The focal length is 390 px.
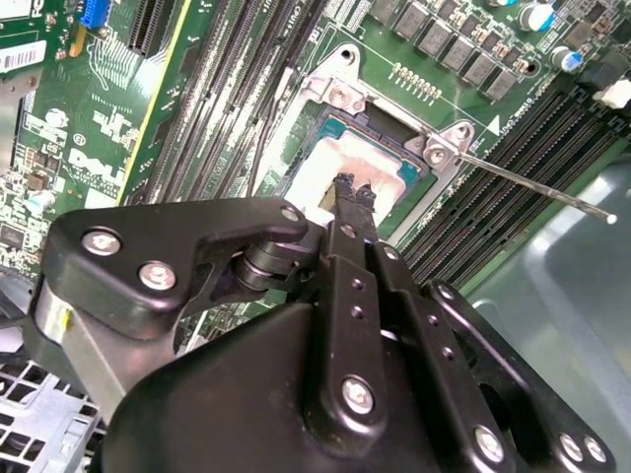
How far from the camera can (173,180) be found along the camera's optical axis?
0.17 metres

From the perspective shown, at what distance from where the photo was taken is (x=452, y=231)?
18.5 centimetres

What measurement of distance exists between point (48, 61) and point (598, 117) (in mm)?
193

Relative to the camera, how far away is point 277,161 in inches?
6.64

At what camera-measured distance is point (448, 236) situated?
7.31 inches

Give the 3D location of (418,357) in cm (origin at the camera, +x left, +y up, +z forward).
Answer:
(-2.2, -2.6, 8.3)

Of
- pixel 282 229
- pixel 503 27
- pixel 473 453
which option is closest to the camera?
pixel 473 453

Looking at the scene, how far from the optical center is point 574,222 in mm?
174

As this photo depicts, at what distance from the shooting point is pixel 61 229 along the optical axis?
6.8 centimetres

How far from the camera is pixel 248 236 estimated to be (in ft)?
0.32

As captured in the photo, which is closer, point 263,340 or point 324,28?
point 263,340

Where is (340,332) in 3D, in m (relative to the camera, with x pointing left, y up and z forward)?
(-0.005, -0.018, 0.074)

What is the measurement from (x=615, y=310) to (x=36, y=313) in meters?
0.18

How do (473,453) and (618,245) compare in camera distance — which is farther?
(618,245)

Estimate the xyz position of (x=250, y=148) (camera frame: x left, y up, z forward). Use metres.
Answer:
(0.027, 0.037, 0.166)

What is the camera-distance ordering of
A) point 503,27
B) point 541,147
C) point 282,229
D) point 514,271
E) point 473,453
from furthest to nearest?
point 514,271, point 541,147, point 503,27, point 282,229, point 473,453

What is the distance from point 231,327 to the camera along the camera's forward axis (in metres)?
0.23

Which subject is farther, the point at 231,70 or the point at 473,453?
the point at 231,70

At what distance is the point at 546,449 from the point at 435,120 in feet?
0.39

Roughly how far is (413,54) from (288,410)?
0.434 ft

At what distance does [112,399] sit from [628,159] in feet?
0.65

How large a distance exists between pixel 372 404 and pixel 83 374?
0.167ft

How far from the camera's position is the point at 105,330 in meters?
0.07
